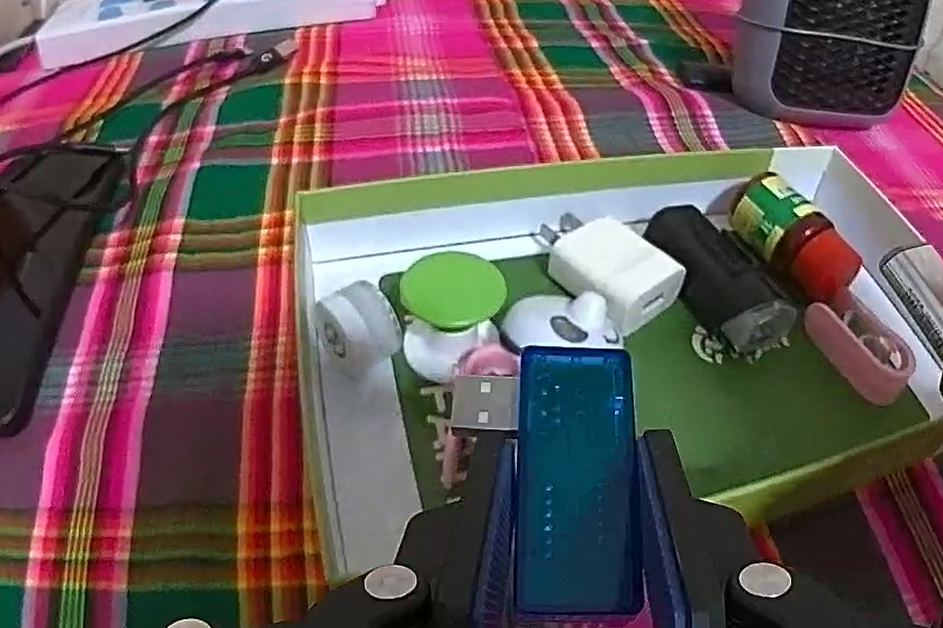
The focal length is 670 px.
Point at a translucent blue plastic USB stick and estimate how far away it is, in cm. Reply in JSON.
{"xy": [577, 519], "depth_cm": 10.9}
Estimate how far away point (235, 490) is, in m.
0.177
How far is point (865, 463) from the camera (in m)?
0.184
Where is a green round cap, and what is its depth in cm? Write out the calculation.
Pixel: (449, 292)
Edge pixels: (399, 291), (506, 291)
Size in pixels = 506 - 399 = 107 px
Actual size ≈ 3.3 cm
Depth = focal length × actual size / size in pixels = 670 × 3.3 / 107 = 20.7 cm
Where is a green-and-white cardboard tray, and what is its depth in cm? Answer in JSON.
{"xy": [358, 233], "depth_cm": 24.4}
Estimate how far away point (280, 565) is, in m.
0.164
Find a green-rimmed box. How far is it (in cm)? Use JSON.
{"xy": [771, 435], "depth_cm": 21.6}
